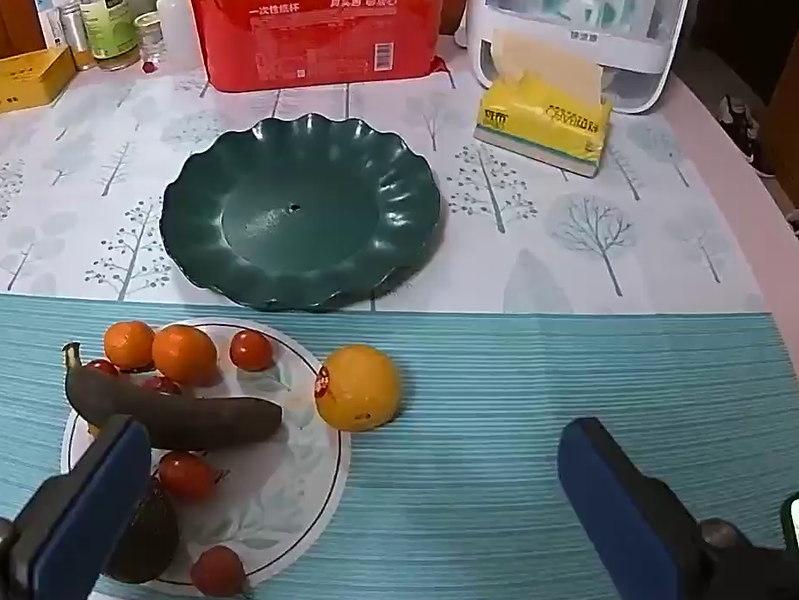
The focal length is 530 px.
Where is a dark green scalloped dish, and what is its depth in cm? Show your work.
Pixel: (306, 213)
Opposite edges: (162, 212), (440, 212)
Size in pixels = 440 − 162 = 278 px
True size ≈ 24.3 cm
Distance = focal length × true size ÷ size in pixels = 530 × 24.3 ÷ 278 = 46.3 cm
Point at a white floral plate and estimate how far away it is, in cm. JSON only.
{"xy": [273, 505], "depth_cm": 30.3}
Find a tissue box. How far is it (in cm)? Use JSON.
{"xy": [24, 81], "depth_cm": 60.8}
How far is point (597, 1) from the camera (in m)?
0.501
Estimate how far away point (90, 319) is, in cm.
39.7
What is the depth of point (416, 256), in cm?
43.7
